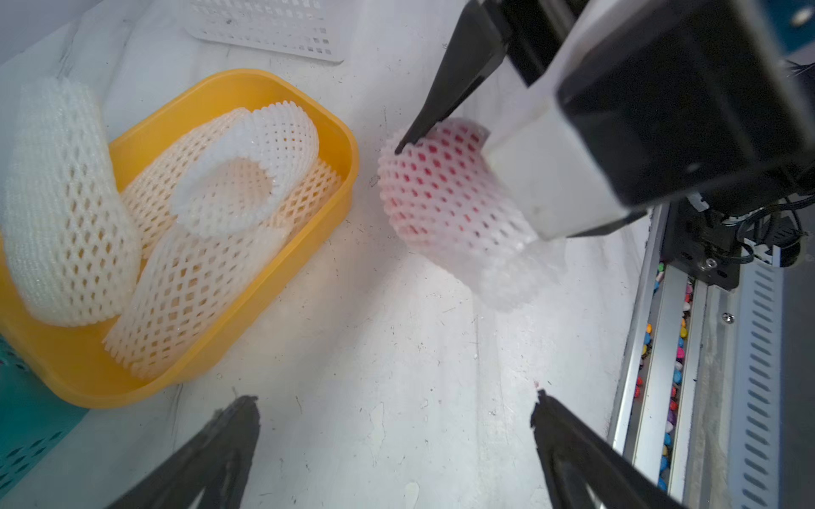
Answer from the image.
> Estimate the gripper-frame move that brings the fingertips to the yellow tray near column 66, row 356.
left 20.7 centimetres, down 4.6 centimetres and forward 6.8 centimetres
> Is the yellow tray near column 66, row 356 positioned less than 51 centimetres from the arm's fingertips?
yep
